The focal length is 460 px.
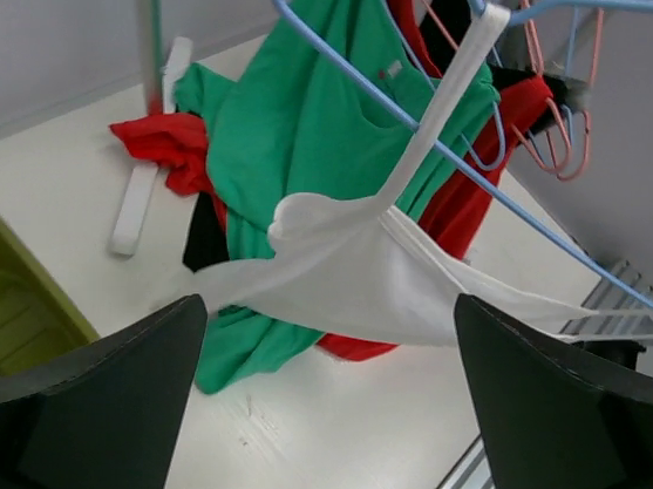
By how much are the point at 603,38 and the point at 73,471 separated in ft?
2.65

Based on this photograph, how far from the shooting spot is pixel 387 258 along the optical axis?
0.814 ft

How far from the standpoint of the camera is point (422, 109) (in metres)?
0.48

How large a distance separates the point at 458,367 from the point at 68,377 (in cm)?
63.3

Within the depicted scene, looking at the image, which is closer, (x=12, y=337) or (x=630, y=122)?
(x=12, y=337)

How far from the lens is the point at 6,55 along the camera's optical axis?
0.56 m

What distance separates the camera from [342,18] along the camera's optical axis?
0.54 meters

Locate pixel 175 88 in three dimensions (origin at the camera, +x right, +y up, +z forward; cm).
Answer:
(-21.9, 22.5, 66.8)

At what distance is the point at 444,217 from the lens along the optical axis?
53.2 centimetres

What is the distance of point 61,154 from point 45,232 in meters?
0.12

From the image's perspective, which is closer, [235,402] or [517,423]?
[517,423]

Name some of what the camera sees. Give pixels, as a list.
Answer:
- hanger [387, 102]

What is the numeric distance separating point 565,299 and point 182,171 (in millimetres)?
639

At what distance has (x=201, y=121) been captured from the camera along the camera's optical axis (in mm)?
643

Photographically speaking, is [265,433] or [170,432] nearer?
[170,432]

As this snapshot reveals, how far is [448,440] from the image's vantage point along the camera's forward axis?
23.75 inches

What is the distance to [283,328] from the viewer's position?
0.55 m

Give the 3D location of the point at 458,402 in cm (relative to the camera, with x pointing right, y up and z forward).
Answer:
(18.4, -21.9, 62.9)
